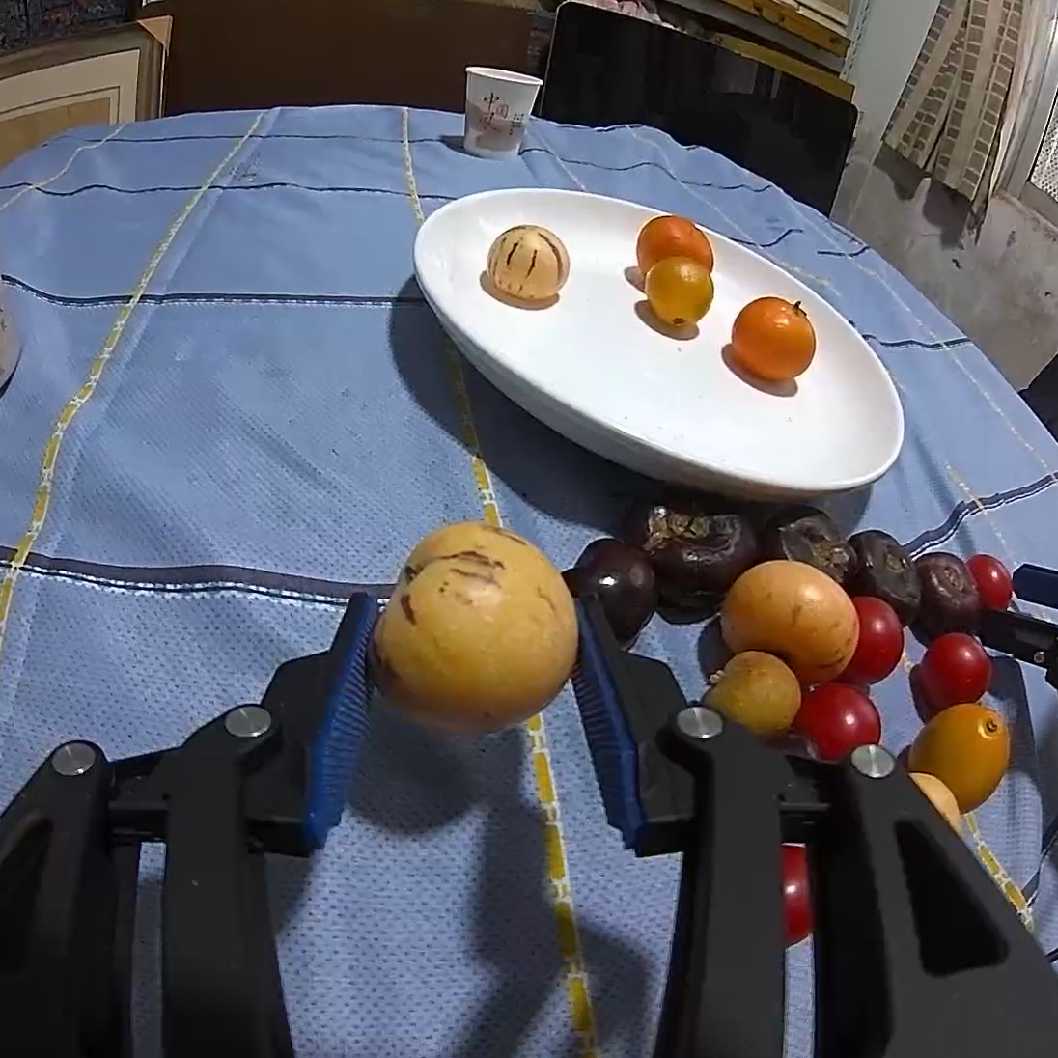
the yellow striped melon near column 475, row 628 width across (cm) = 4
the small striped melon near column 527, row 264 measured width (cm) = 4
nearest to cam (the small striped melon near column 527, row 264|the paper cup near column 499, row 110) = small striped melon
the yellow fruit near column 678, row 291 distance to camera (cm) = 28
